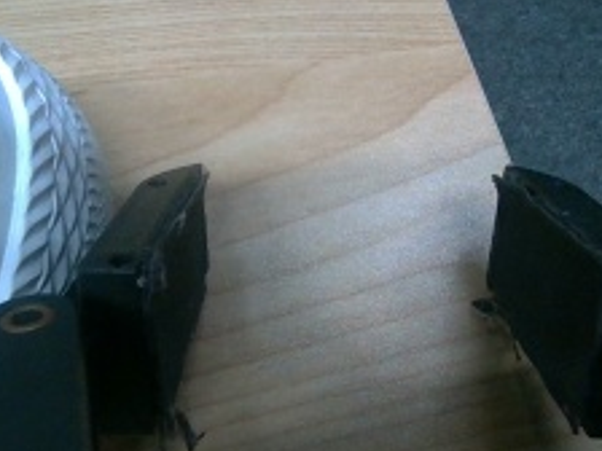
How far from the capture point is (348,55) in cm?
13.4

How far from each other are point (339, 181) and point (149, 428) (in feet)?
0.208

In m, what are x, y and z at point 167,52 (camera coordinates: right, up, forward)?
(-0.031, 0.041, 0.134)

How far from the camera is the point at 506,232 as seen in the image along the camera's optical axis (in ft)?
0.286

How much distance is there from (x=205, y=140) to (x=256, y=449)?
0.203ft

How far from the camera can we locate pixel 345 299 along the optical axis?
109 millimetres

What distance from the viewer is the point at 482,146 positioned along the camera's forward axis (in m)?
0.123

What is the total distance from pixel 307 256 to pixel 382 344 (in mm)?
21

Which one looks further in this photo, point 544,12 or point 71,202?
point 544,12

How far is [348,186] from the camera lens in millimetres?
119

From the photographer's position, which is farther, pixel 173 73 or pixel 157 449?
pixel 173 73

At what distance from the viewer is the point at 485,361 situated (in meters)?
0.104

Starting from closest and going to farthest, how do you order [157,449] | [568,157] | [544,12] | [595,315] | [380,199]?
[595,315] → [157,449] → [380,199] → [568,157] → [544,12]

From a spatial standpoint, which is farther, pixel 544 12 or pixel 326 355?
pixel 544 12

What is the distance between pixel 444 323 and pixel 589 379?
3.8 centimetres

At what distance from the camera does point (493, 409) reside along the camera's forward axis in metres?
0.100

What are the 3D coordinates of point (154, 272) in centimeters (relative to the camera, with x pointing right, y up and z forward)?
(-1.7, -0.5, 6.9)

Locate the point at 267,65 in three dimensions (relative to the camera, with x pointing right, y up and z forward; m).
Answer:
(-0.008, 0.037, 0.133)

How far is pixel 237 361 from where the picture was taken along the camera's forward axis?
0.103 meters

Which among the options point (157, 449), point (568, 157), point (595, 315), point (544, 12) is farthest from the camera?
point (544, 12)

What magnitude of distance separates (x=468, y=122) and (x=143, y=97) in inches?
2.83

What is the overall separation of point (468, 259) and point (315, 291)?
0.030m

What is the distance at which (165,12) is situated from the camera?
0.140m
